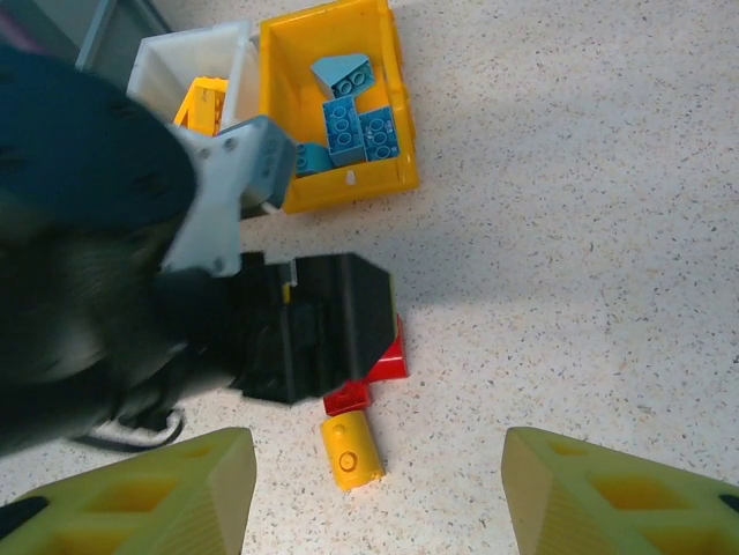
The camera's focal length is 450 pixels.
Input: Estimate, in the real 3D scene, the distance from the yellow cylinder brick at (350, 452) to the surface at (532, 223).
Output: 0.228 meters
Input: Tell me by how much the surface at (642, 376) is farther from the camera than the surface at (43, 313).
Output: 0.214 meters
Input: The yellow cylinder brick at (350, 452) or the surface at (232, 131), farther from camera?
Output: the yellow cylinder brick at (350, 452)
